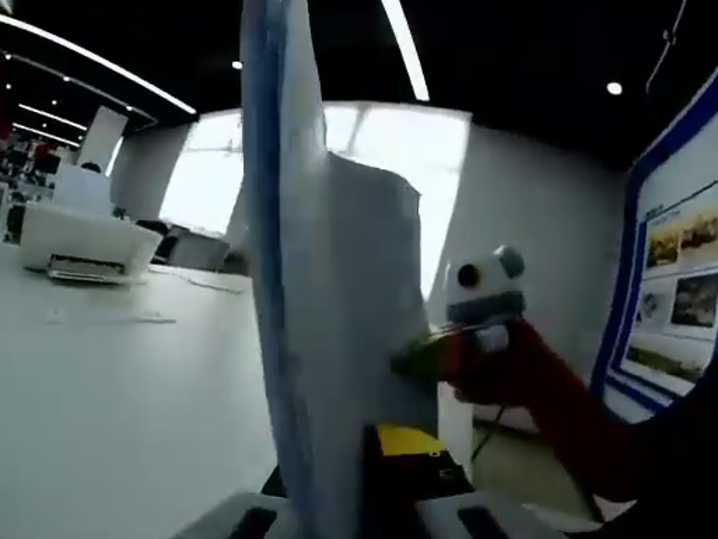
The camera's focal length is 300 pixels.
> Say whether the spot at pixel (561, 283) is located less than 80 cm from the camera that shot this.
nope
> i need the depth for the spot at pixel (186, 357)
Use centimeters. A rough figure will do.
roughly 37 cm
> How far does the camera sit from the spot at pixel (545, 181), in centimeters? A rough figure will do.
roughly 206 cm
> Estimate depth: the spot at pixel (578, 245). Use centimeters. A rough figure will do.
roughly 190 cm
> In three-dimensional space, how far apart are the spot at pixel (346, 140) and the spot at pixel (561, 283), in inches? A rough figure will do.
roughly 93 in
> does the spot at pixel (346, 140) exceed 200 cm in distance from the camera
yep
